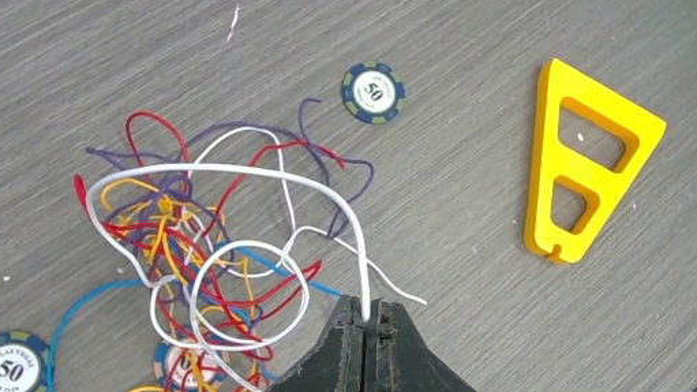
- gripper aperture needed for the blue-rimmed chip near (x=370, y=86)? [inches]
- 1.6 inches
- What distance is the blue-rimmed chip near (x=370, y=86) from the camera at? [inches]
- 14.6 inches
